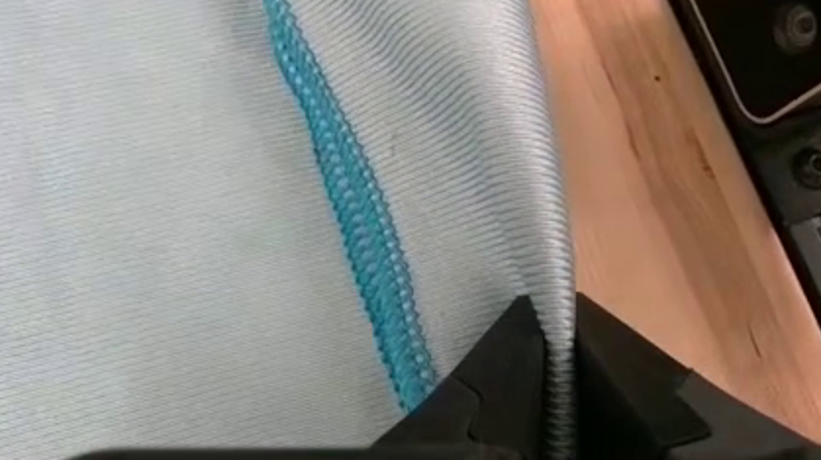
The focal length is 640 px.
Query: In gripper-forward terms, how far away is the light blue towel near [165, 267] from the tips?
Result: ~1.3 centimetres
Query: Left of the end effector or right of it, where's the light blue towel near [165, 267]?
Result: Left
